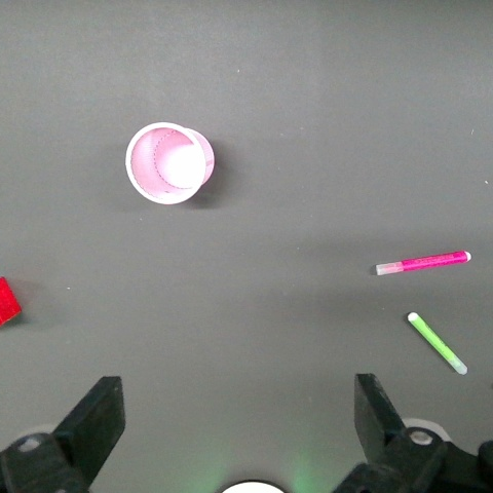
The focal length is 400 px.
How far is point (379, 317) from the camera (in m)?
0.599
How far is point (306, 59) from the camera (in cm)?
50.3
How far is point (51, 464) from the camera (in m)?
0.095
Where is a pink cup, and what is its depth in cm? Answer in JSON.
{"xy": [171, 158], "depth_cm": 53.5}
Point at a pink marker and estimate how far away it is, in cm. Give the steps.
Position in the image: (458, 257)
Opposite edges: (376, 270), (469, 255)
Apparent span = √((469 - 376)² + (270 - 255)²) = 94 px
True span ≈ 13.3 cm
Depth = focal length × true span / apparent span = 400 × 13.3 / 94 = 56.6 cm
